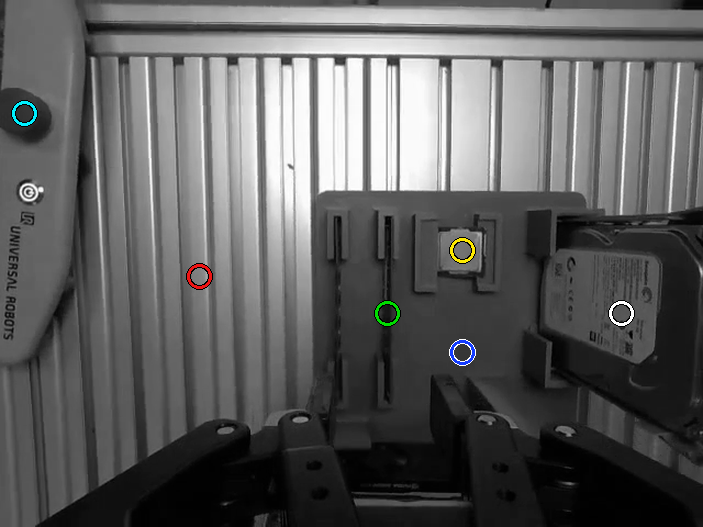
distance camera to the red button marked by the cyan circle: 10.5 inches
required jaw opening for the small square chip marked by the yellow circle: 1.3 inches
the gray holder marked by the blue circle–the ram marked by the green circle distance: 2.6 inches
